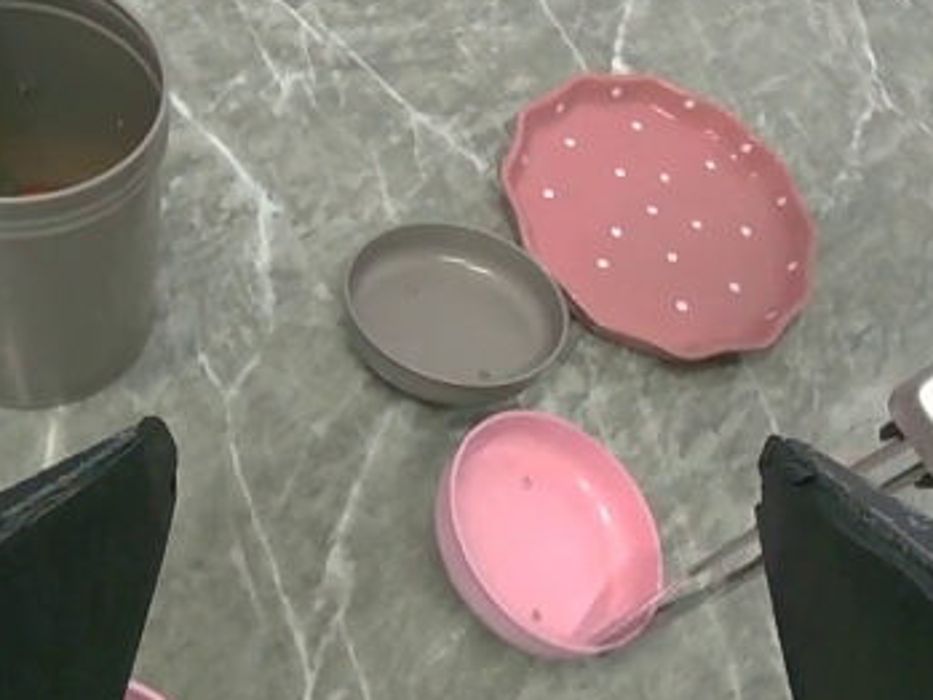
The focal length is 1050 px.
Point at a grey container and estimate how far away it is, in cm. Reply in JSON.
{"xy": [1, 86], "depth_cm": 41.6}
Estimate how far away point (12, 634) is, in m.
0.103
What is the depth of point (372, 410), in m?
0.508
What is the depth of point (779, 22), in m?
0.763
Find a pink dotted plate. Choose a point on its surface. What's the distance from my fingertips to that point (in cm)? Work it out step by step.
Where the fingertips would meet: pixel (462, 457), depth ≈ 14.9 cm
Pink dotted plate: pixel (664, 217), depth ≈ 61.8 cm
Ahead = object depth − fingertip depth = 61.8 − 14.9 = 46.9 cm
Right of the fingertips ≈ 10.0 cm
Down from the fingertips ≈ -8.5 cm
Total distance = √(ahead² + right² + down²) = √(46.9² + 10.0² + (-8.5)²) = 48.7 cm
